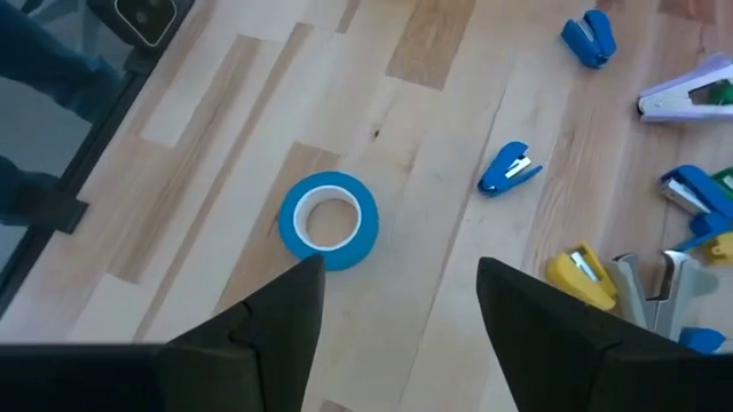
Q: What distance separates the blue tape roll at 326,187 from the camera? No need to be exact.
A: In this image, the depth of the blue tape roll at 326,187 is roughly 24 centimeters.
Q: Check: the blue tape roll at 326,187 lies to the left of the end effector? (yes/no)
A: Yes
